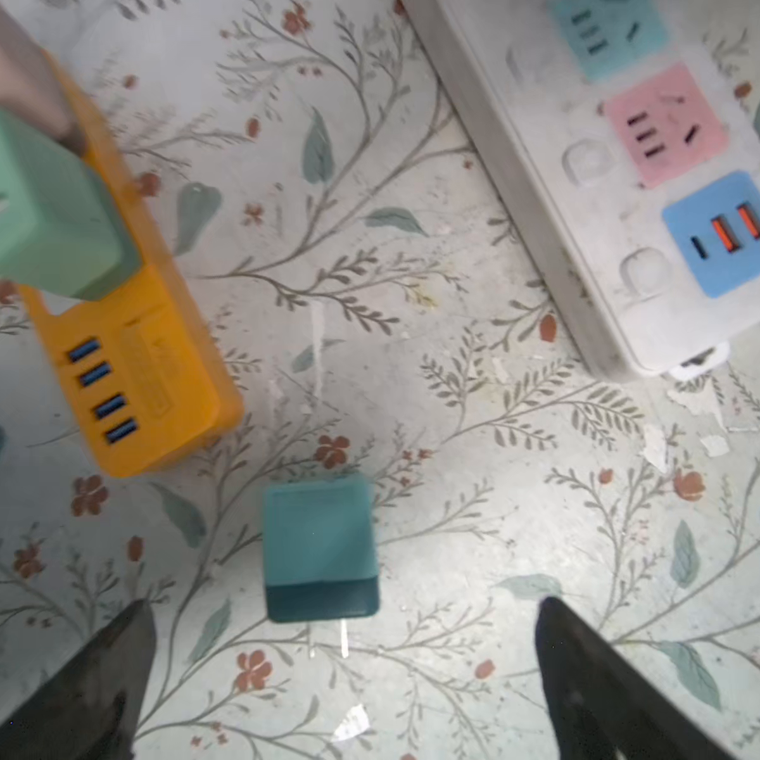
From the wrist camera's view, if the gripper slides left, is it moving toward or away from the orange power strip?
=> Toward.
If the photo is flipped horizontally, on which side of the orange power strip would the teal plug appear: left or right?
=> Left.
